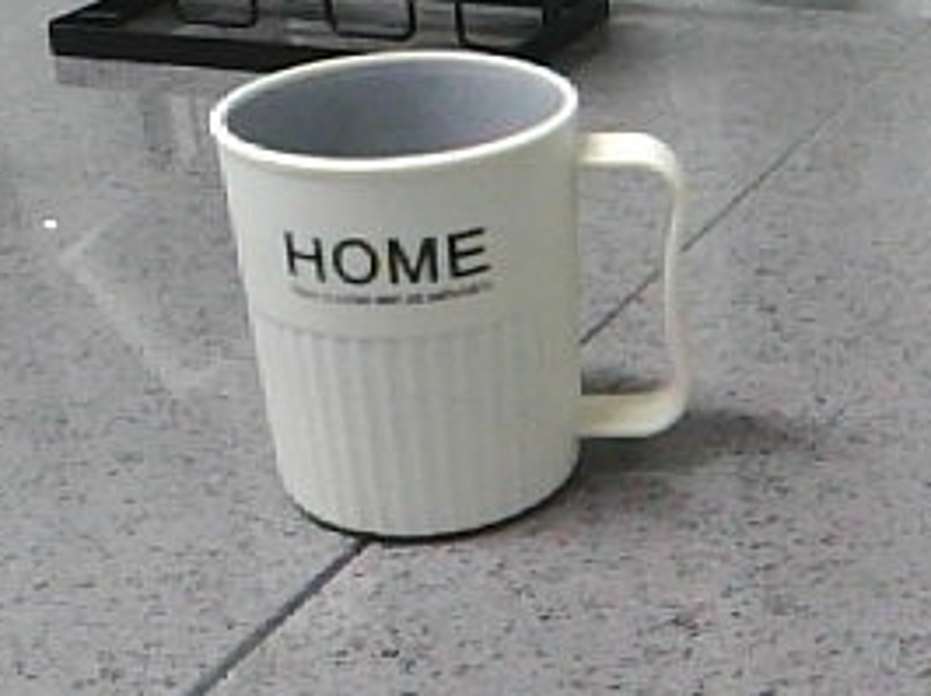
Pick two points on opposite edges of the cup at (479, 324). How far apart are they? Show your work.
Physical size ≈ 11.4 cm
Endpoints: (426, 52), (516, 512)
Apparent size = √((516 − 426)² + (512 − 52)²) = 469 px
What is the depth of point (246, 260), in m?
0.388
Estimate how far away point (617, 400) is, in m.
0.432
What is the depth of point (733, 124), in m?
0.665
